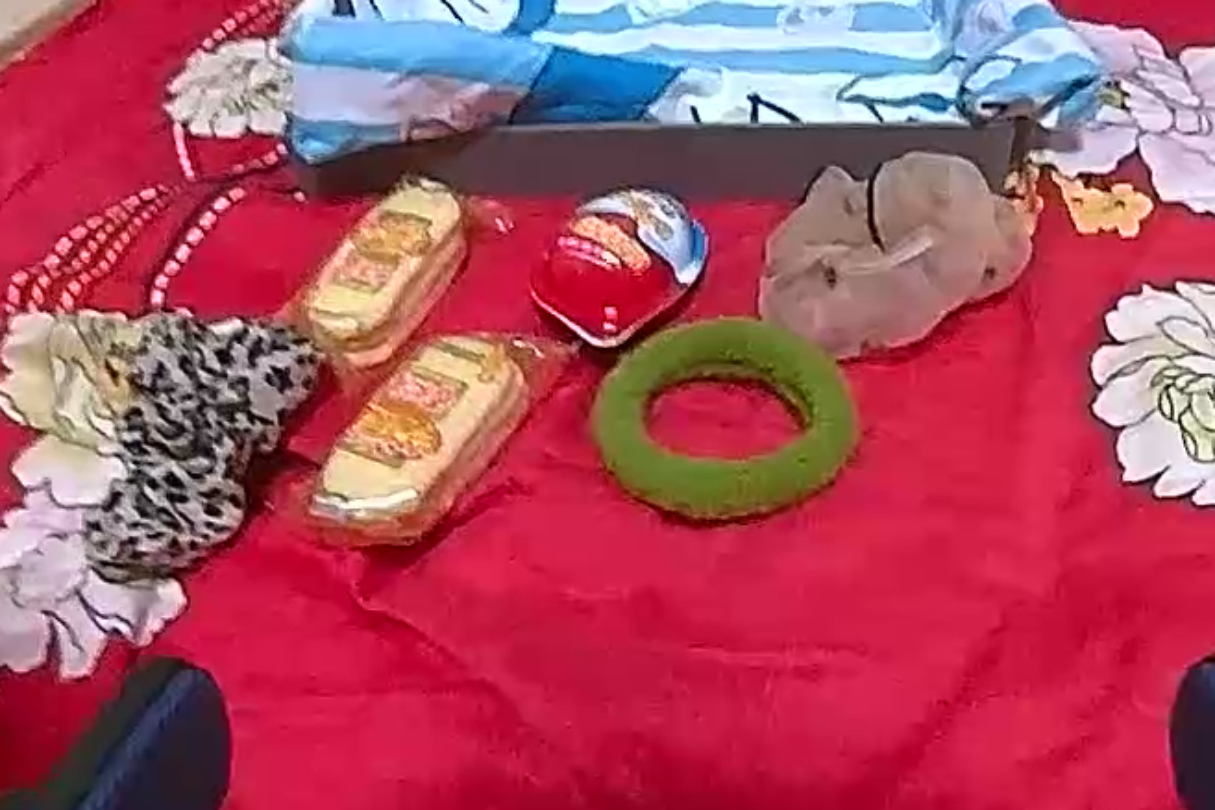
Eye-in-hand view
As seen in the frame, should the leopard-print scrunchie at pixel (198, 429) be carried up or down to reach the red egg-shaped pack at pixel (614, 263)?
Up.
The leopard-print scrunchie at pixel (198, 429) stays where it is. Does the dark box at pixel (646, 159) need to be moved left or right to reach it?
Left.
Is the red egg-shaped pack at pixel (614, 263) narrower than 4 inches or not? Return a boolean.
True
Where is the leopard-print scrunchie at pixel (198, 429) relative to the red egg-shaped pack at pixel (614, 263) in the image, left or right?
Left.
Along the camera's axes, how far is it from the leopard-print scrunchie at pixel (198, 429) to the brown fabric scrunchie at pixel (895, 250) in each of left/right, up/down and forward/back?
8.8 inches to the right / 2.3 inches up / 1.5 inches forward.
